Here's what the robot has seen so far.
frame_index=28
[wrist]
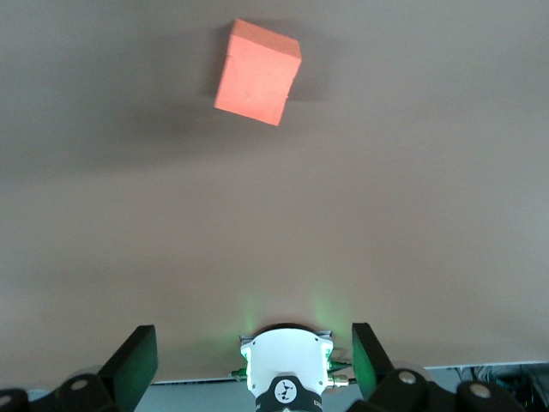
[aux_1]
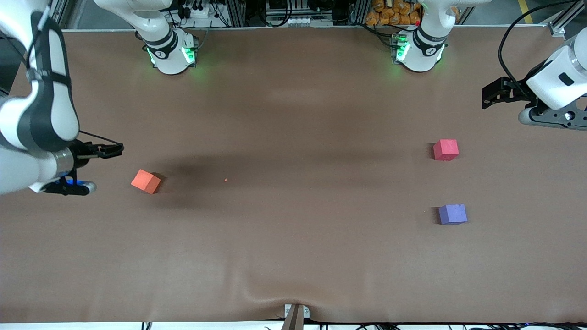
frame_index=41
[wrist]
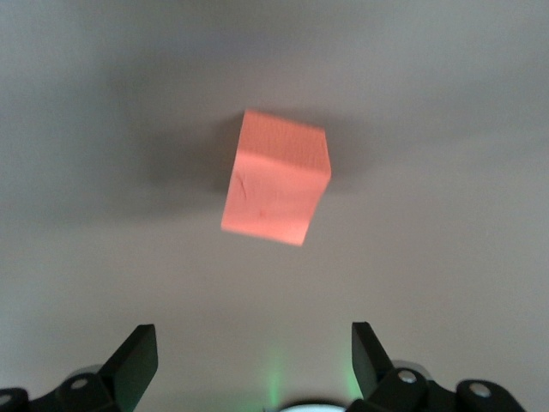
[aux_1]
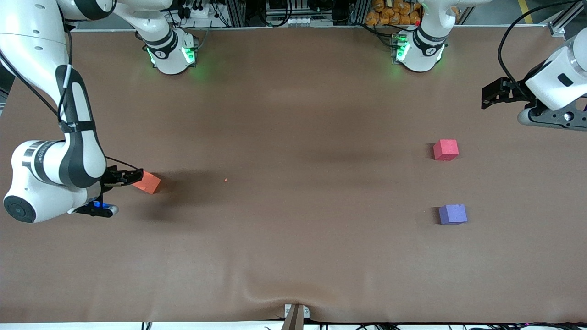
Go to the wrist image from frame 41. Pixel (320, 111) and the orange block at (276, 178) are 6.6 centimeters apart.
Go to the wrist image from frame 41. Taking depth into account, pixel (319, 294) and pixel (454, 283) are 14.5 centimeters apart.
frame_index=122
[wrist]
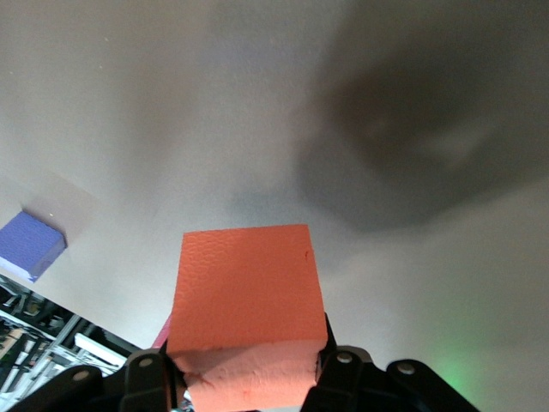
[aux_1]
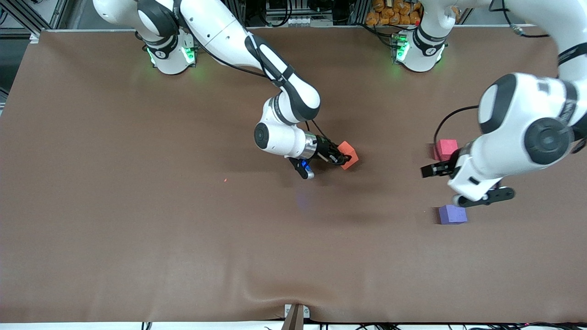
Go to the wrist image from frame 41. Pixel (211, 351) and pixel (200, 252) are 20.7 centimeters apart.
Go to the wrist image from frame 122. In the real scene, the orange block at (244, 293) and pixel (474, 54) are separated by 11.8 centimeters, point to point.
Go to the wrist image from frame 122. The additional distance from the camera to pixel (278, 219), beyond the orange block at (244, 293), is 9.6 centimeters.
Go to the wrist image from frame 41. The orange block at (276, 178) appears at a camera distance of 20.4 centimeters.
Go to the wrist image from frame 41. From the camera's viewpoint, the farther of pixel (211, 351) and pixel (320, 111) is pixel (211, 351).
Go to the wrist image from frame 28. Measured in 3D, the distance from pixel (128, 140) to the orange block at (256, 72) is 18.9 centimeters.
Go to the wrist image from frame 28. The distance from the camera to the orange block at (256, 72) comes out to 27.4 centimeters.
